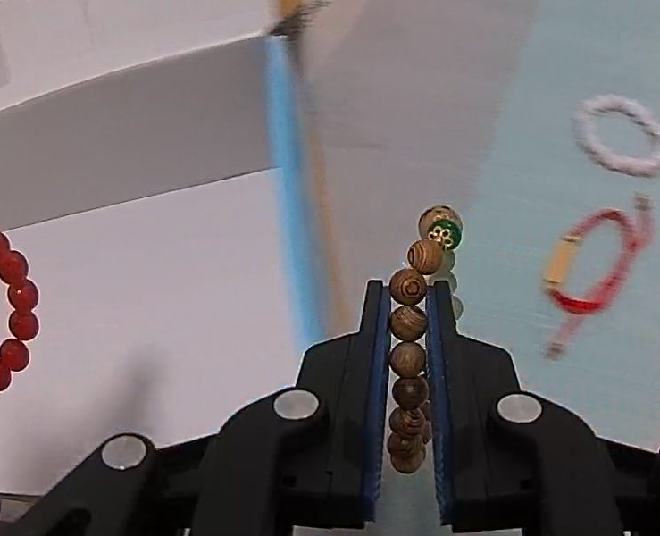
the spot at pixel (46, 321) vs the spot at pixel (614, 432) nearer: the spot at pixel (614, 432)
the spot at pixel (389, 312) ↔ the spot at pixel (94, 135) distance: 0.299 m
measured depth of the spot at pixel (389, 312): 0.113 m
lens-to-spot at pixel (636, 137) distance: 0.337 m
